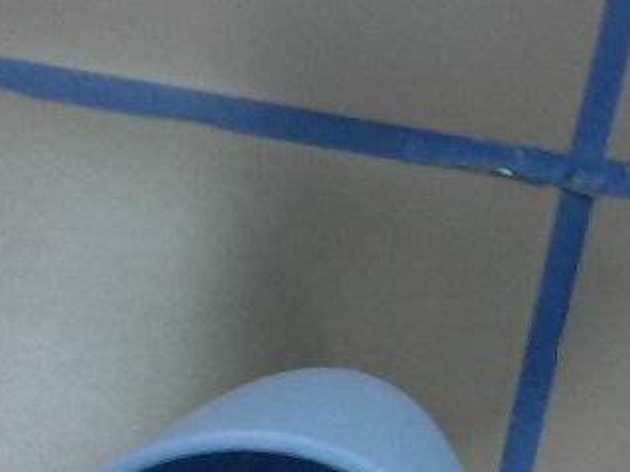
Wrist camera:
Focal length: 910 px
Guess how far pixel (540, 156) is from the lens. Give it in inches. Approx. 9.9 inches.
Pixel (412, 248) to pixel (607, 427), how far (inches)? Approx. 3.0 inches.
How far is pixel (607, 427) from me, looking through this camera (inches)? Approx. 10.0 inches.
Give me the depth of pixel (28, 431). Give it in inches. Approx. 10.6 inches.
depth from camera for pixel (85, 284)
Give it in inches. Approx. 10.4 inches.
distance from camera to pixel (18, 256) (inches)? Approx. 10.5 inches.
